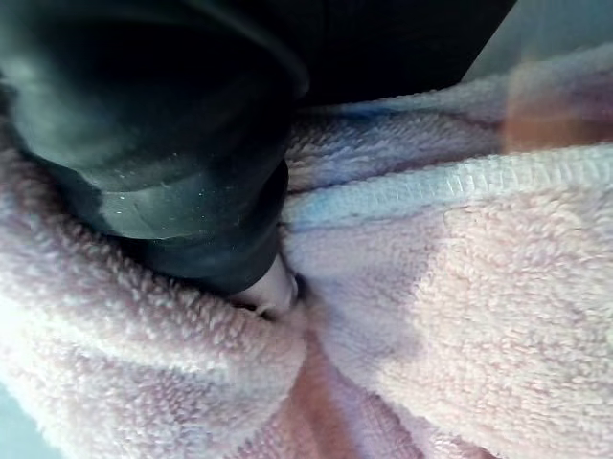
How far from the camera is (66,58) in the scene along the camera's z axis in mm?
37

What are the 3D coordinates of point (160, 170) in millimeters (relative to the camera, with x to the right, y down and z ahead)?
(-28, -14, 58)

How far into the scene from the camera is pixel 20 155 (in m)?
0.06

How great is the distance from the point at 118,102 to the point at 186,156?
0.058 ft

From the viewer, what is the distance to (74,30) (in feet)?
0.12

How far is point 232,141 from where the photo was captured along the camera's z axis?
6.4 centimetres

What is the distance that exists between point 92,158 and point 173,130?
2.0 centimetres

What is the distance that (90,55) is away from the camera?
3.7 cm

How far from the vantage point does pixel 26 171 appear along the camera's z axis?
2.48 inches

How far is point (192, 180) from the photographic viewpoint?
0.198 feet

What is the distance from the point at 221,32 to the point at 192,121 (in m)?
0.02

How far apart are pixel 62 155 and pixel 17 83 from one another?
0.02 m

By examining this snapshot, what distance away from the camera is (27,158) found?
64 millimetres

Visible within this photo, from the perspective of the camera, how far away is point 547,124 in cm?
7.9

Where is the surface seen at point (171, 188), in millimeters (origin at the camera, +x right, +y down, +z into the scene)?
(-27, -11, 61)

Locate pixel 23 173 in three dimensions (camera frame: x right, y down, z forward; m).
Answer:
(-0.060, -0.015, 0.063)

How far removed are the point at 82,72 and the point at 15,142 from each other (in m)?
0.04
